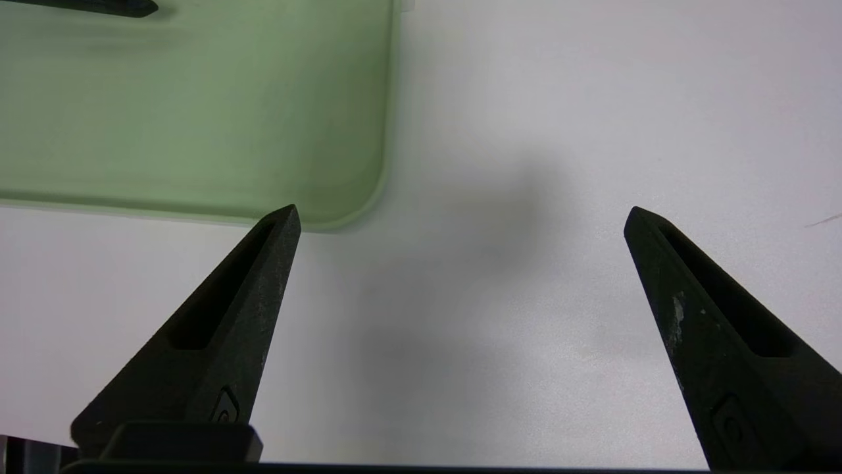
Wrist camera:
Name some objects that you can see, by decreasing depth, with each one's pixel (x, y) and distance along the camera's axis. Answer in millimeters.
green plastic tray: [222, 110], 227 mm
black plastic object: [206, 363], 73 mm
black plastic object: [756, 396], 65 mm

